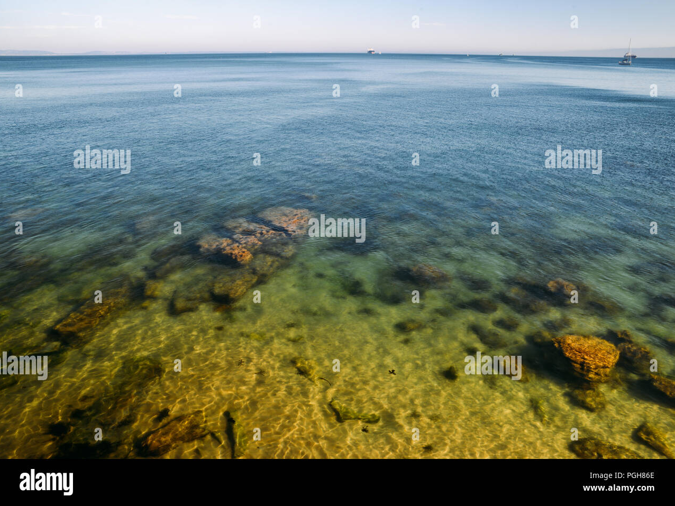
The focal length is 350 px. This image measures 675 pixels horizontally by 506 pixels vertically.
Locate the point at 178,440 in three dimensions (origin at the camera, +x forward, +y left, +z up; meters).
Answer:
(13.16, 5.98, -7.04)

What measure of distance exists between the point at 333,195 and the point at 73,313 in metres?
23.9

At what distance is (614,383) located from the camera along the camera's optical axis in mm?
16035

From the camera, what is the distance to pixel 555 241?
1094 inches

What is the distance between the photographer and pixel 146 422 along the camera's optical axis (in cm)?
1386

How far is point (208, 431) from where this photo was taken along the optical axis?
1358 cm

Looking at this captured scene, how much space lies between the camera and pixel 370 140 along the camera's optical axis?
54976mm

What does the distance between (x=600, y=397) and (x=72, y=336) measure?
25.3m

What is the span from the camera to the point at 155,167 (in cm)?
4247

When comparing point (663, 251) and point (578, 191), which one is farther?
point (578, 191)

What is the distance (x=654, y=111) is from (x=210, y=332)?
100278mm

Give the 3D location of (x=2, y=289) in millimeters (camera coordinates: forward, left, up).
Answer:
(20986, 20016, -2183)

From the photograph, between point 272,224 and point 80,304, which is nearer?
point 80,304

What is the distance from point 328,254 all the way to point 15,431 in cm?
1887

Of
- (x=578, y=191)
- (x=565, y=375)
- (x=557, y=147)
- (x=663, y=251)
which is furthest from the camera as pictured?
(x=557, y=147)

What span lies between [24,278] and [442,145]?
164 ft

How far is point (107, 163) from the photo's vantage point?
1697 inches

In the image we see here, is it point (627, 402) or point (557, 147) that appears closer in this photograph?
point (627, 402)

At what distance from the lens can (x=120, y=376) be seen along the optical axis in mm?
15861

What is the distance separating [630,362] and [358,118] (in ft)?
203

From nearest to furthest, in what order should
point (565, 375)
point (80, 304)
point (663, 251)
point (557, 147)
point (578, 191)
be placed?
1. point (565, 375)
2. point (80, 304)
3. point (663, 251)
4. point (578, 191)
5. point (557, 147)

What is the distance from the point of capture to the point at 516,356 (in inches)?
692

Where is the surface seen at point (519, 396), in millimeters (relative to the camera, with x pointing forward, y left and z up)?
(15551, -8061, -6340)
